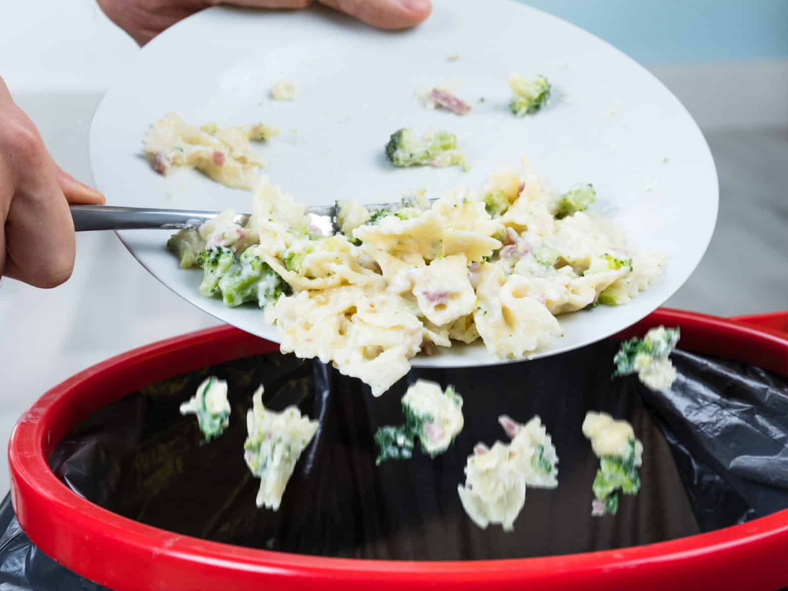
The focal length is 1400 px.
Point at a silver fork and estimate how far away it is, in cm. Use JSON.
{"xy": [168, 217], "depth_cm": 59.3}
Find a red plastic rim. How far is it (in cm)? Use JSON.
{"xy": [484, 580], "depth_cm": 47.2}
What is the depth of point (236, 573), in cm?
48.1
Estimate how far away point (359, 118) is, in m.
0.702
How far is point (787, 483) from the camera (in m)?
0.624
